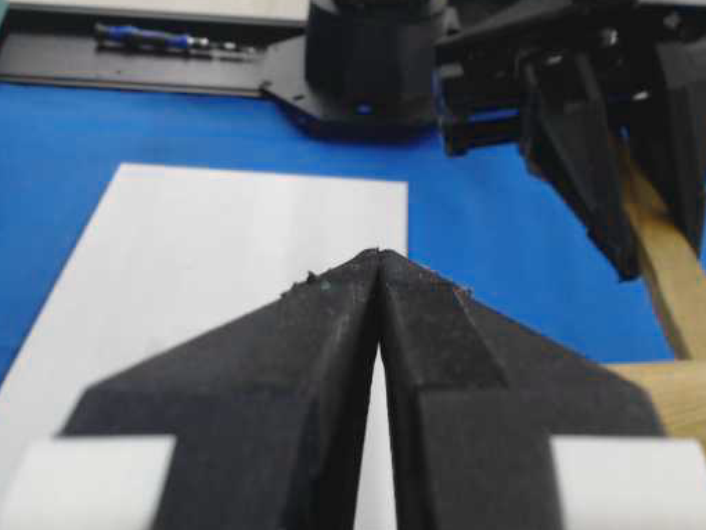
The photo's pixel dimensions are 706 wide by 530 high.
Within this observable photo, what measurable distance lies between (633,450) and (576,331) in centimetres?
50.7

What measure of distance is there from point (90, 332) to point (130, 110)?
290 millimetres

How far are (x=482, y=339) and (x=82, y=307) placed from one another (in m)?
0.487

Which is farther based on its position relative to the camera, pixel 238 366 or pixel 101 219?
pixel 101 219

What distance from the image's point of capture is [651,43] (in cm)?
34.6

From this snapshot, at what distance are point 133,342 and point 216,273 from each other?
0.081 metres

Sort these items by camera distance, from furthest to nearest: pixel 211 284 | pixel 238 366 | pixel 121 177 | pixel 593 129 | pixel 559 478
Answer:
1. pixel 121 177
2. pixel 211 284
3. pixel 593 129
4. pixel 238 366
5. pixel 559 478

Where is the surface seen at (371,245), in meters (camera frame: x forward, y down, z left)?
(0.626, -0.014, -0.013)

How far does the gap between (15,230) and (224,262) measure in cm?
15.3

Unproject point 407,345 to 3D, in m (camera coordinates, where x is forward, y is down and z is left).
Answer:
(0.110, 0.010, -0.007)

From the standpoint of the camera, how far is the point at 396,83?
2.457ft

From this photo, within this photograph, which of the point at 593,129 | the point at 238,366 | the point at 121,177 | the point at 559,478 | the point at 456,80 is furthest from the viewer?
the point at 121,177

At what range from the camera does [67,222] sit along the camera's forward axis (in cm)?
63.3

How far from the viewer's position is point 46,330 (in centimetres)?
54.1

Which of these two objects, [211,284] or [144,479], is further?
[211,284]

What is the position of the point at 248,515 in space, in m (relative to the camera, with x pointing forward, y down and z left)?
(0.075, 0.021, 0.009)

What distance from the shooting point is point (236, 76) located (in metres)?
0.842

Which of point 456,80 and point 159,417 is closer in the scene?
point 159,417

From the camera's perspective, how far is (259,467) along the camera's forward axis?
80 mm

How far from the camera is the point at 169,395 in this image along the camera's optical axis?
0.293 ft

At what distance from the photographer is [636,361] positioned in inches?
21.50

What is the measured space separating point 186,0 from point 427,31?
2053mm

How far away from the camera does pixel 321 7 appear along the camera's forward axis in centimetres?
72.8
